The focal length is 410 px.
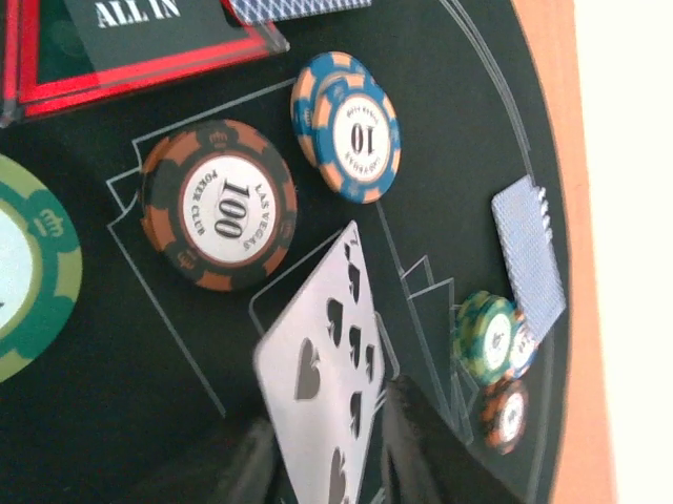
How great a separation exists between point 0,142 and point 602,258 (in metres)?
0.448

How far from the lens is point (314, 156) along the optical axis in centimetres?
12.2

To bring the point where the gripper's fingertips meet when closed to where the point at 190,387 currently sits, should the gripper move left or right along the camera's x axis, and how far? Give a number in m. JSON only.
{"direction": "left", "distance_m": 0.038}

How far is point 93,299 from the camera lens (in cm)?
8.7

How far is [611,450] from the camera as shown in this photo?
1.572 feet

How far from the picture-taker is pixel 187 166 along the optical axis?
0.299ft

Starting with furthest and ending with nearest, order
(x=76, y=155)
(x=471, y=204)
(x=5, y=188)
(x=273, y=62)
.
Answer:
(x=471, y=204) > (x=273, y=62) > (x=76, y=155) > (x=5, y=188)

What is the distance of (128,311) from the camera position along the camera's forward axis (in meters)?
0.092

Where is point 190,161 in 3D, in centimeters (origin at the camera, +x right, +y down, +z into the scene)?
(-3.3, -2.0, 9.2)

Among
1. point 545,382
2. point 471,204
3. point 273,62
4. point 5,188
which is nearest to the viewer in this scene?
point 5,188

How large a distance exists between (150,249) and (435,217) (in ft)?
0.409

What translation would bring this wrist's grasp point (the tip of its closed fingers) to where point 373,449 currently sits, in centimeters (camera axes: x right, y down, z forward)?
(1.3, 4.3, 6.2)

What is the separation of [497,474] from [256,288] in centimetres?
21.4

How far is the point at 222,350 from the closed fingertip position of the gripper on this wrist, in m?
0.036

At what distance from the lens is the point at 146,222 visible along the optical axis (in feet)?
0.291

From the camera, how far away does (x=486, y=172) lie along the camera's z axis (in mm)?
217

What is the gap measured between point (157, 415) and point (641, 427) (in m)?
0.532

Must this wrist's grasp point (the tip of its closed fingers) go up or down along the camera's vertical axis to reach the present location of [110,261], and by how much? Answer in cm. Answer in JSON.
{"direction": "up", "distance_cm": 3.2}

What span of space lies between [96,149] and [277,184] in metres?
0.042

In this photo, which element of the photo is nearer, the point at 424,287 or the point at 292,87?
the point at 292,87

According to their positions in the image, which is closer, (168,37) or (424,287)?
(168,37)

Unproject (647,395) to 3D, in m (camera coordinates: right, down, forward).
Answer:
(0.322, 0.150, 0.423)

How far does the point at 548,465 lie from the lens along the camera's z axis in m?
0.311

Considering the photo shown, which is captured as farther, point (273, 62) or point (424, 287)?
point (424, 287)

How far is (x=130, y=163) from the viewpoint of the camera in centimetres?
9.1

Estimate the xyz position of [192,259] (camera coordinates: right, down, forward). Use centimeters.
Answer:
(-3.3, 0.2, 9.3)

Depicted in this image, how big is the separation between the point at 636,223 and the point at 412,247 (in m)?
0.298
